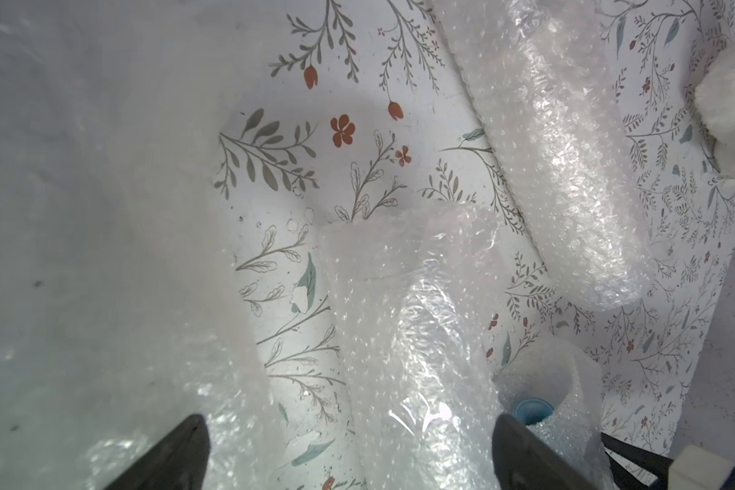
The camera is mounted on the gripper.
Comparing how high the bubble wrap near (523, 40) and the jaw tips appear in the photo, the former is higher.
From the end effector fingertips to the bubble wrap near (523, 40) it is 19.7 cm.
